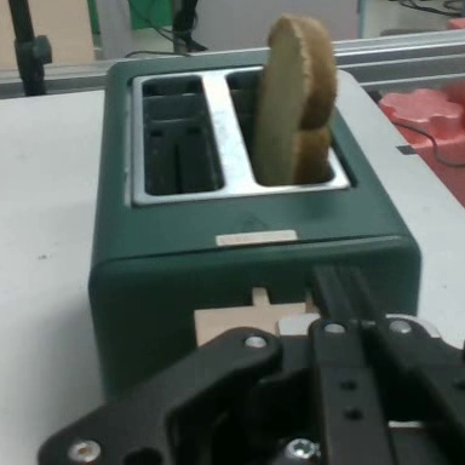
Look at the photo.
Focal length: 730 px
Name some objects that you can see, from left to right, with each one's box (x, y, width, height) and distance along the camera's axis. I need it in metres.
- green toaster: [88, 51, 332, 344]; 0.285 m
- bread slice: [252, 15, 85, 171]; 0.322 m

